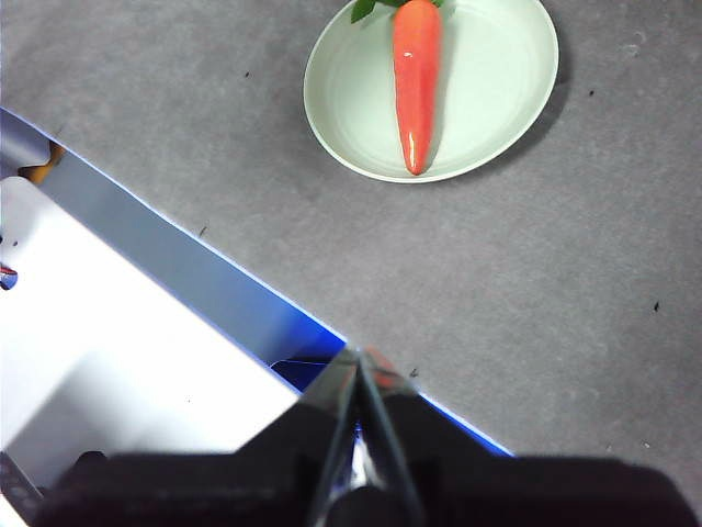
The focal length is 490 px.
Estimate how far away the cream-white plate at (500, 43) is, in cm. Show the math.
Real size: about 19.6 cm
Edges: (304, 91), (550, 91)
Size in pixels = 550 - 304 = 246 px
Depth = focal length * real size / size in pixels = 490 * 19.6 / 246 = 39.0 cm
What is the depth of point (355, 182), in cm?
40.4
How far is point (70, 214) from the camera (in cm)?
47.7
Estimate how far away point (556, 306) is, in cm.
33.4
